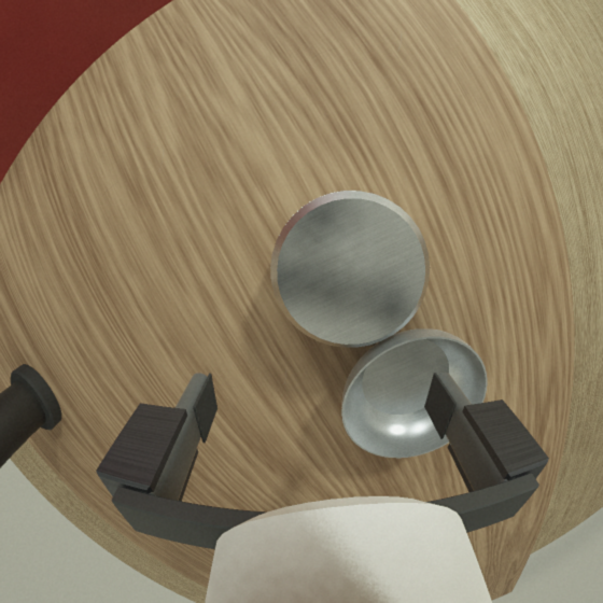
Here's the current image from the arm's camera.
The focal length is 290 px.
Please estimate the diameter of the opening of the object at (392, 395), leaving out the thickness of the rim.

0.097 metres

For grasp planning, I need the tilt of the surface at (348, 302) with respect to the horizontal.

0 degrees

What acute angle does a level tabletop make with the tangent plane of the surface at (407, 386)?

0 degrees

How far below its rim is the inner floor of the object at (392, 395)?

0.032 metres

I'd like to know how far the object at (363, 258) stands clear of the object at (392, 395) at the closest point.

0.004 metres

